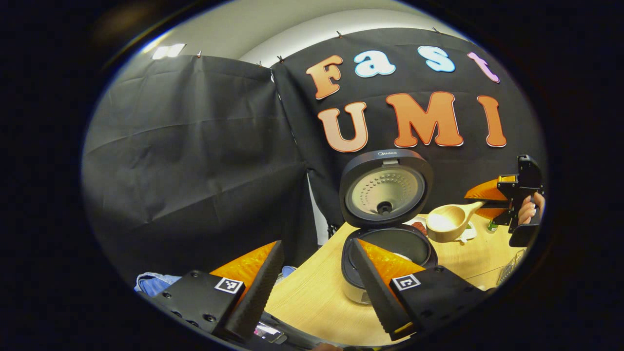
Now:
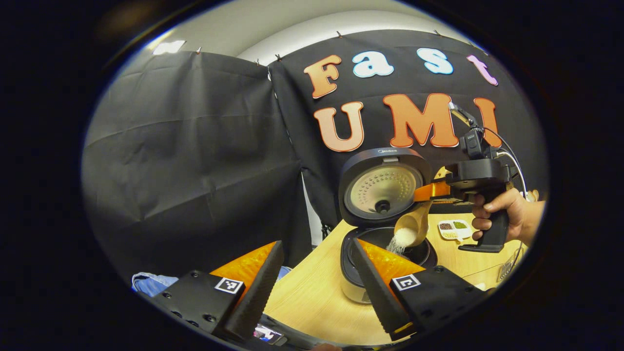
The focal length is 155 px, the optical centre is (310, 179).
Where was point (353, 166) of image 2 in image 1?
[353, 169]
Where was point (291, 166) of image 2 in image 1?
[296, 167]
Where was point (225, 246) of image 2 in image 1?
[232, 247]
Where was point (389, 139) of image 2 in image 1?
[393, 139]
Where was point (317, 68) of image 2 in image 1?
[319, 69]
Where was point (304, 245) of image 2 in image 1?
[310, 245]
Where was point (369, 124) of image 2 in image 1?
[373, 124]
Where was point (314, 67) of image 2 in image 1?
[316, 68]
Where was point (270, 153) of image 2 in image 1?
[275, 154]
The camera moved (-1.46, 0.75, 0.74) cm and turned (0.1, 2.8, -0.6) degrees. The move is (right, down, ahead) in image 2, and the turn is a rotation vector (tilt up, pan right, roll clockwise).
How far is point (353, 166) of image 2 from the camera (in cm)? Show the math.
In image 1: (353, 169)
Lens distortion: small
Corrected for the turn = (353, 169) rotated by (-0.1, -2.8, 0.6) degrees = (345, 170)
Shift in x = 345 - 353 = -8 px, too small to triangulate
Depth by eye ≈ 30.8 cm
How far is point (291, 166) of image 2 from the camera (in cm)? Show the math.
In image 1: (296, 167)
Lens distortion: small
Corrected for the turn = (296, 167) rotated by (-0.1, -2.8, 0.6) degrees = (288, 167)
Shift in x = 288 - 291 = -3 px, too small to triangulate
Depth by eye ≈ 108.8 cm
